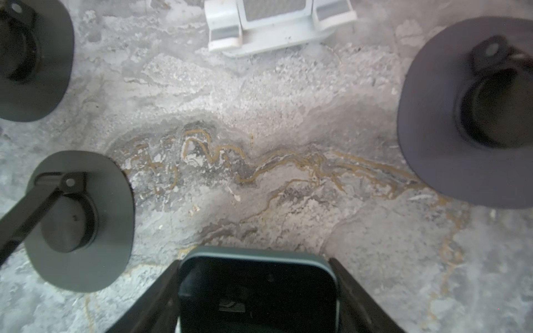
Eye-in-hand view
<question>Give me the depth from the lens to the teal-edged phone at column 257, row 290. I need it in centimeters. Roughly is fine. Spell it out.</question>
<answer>Eight centimetres</answer>
